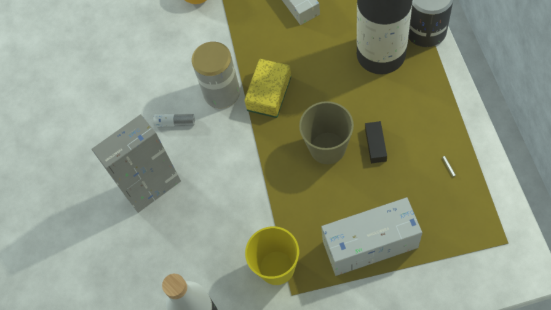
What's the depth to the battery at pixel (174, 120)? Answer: 1.34 m
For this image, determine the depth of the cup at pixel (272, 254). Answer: 1.24 m
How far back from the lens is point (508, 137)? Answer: 2.19 m
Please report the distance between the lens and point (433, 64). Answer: 1.36 m
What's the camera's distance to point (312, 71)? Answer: 1.38 m
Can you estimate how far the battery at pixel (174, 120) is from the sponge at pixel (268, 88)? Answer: 0.17 m
